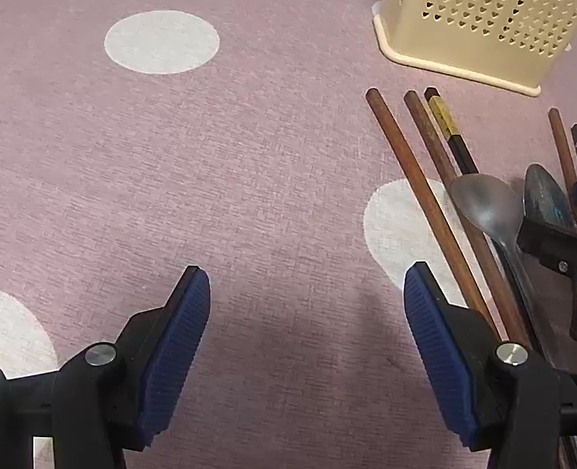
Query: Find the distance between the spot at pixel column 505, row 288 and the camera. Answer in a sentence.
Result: In camera coordinates, the spot at pixel column 505, row 288 has a depth of 168 mm.
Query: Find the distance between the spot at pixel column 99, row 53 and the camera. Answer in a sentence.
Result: In camera coordinates, the spot at pixel column 99, row 53 has a depth of 210 mm.
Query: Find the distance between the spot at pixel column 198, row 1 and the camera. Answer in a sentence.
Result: In camera coordinates, the spot at pixel column 198, row 1 has a depth of 256 mm.
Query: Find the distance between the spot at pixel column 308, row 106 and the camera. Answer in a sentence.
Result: In camera coordinates, the spot at pixel column 308, row 106 has a depth of 214 mm.
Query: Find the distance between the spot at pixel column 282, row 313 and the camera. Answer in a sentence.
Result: In camera coordinates, the spot at pixel column 282, row 313 has a depth of 152 mm.
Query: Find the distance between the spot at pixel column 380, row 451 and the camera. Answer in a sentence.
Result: In camera coordinates, the spot at pixel column 380, row 451 has a depth of 130 mm.
